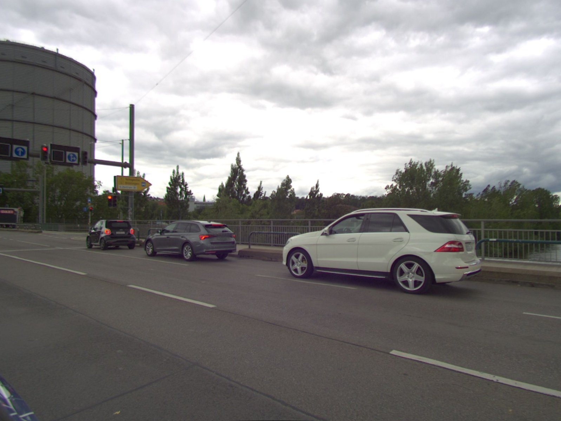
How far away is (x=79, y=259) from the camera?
13.3 meters

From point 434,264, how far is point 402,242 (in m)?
0.76

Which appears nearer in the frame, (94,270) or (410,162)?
(94,270)

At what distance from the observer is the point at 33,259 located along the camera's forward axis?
13.7 meters

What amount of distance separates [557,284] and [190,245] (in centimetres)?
1049

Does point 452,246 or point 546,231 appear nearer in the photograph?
point 452,246

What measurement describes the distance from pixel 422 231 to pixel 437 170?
228 ft

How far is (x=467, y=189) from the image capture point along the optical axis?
73.2m

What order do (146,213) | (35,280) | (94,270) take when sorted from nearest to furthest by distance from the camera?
(35,280), (94,270), (146,213)

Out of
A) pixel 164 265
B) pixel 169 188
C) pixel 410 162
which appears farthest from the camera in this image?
pixel 410 162

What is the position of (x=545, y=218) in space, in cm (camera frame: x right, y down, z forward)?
(770, 21, 1026)

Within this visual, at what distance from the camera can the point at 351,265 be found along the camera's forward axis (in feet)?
26.2

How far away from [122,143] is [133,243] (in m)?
30.8

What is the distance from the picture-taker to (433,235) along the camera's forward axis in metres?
6.95

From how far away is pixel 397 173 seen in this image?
248ft

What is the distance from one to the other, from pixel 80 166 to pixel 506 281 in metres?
25.2

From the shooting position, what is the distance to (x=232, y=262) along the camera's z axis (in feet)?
41.8

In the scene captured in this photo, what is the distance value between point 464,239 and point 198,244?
8.55 m

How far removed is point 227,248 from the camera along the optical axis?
12770 millimetres

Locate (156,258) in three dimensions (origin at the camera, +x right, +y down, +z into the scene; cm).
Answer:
(-491, 186, 1383)

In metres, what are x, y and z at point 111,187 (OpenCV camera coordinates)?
(-12.72, -1.68, 26.14)

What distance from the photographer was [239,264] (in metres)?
12.2
